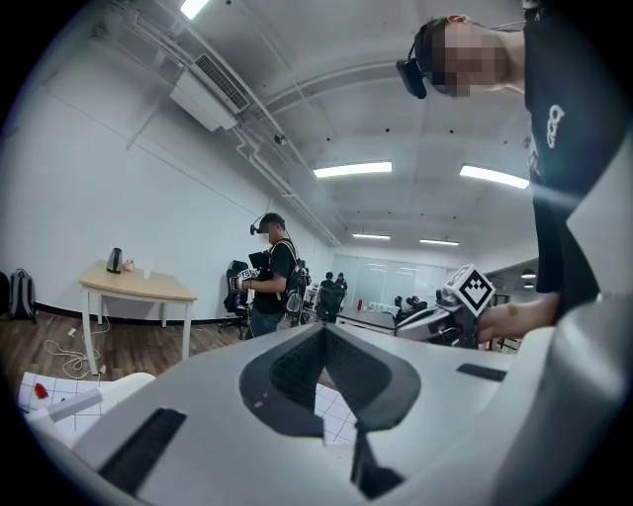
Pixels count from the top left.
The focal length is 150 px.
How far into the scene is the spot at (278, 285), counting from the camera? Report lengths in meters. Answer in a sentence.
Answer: The spot at (278, 285) has a depth from the camera of 0.98 metres.
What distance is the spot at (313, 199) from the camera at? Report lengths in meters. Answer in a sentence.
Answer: The spot at (313, 199) has a depth from the camera of 4.27 metres.
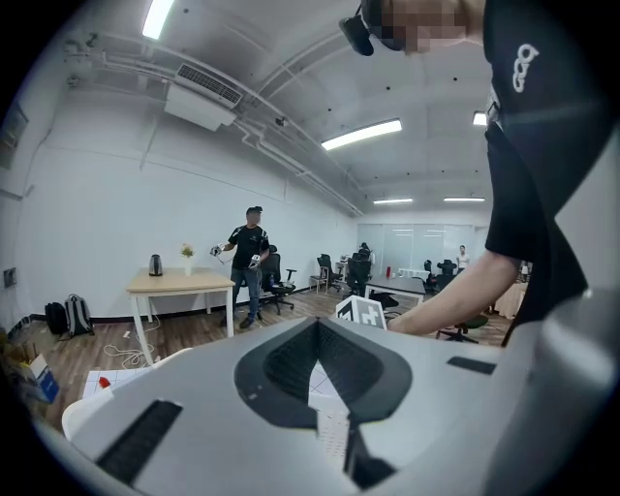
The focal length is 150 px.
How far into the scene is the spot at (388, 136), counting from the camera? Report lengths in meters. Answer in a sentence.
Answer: The spot at (388, 136) has a depth from the camera of 2.44 metres.
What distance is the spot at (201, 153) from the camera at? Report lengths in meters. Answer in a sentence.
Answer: The spot at (201, 153) has a depth from the camera of 1.71 metres.
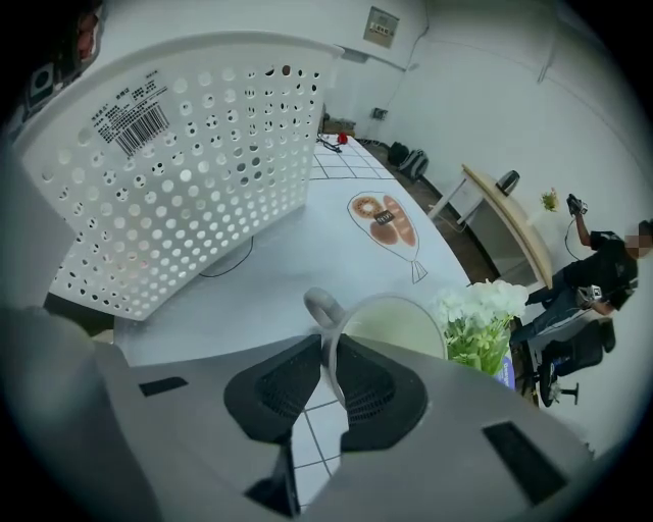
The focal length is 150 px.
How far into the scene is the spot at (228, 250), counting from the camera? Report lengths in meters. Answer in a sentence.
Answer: The spot at (228, 250) has a depth from the camera of 0.18 metres.
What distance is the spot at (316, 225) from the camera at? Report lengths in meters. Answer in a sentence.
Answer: The spot at (316, 225) has a depth from the camera of 0.24 metres.
